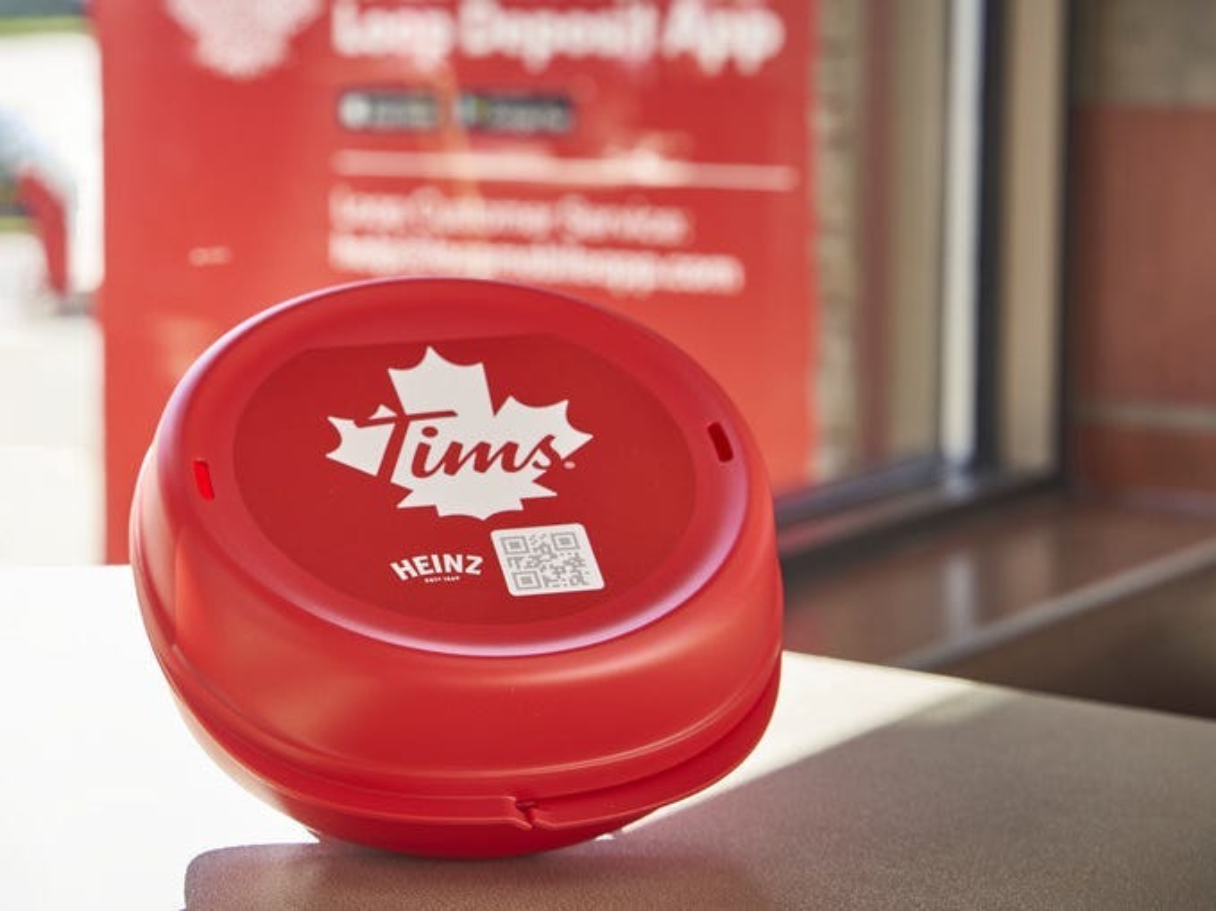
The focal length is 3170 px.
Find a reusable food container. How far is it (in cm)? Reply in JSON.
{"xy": [459, 564], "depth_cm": 67.0}
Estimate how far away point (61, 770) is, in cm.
73.9
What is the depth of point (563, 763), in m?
0.656
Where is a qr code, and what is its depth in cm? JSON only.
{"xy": [547, 559], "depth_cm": 67.6}
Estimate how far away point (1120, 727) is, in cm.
83.2
